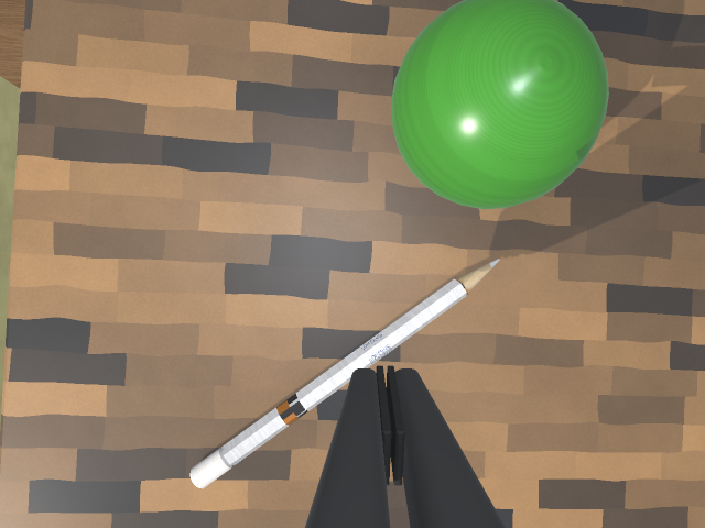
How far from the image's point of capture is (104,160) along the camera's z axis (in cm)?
17.1

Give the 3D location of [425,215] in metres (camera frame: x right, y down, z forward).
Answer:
(0.029, -0.019, 0.185)

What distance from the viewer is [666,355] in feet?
0.65

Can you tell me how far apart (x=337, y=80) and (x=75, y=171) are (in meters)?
0.10

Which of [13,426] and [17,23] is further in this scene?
[17,23]

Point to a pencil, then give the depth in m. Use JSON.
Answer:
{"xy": [335, 377], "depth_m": 0.173}

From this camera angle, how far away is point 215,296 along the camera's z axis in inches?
6.91

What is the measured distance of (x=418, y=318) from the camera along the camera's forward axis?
176mm

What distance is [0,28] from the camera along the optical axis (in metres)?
0.77

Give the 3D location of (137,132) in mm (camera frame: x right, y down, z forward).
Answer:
(-80, -49, 172)

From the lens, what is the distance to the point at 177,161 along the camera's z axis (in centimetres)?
17.4

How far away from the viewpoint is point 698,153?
0.652 feet

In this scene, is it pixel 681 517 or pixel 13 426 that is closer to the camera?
pixel 13 426

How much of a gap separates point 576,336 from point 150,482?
0.18 metres

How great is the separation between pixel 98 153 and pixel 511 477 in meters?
0.20

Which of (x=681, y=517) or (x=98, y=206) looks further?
(x=681, y=517)

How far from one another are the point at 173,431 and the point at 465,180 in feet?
0.45

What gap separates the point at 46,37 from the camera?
16.9 centimetres

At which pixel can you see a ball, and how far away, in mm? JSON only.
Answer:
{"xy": [499, 100], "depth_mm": 122}
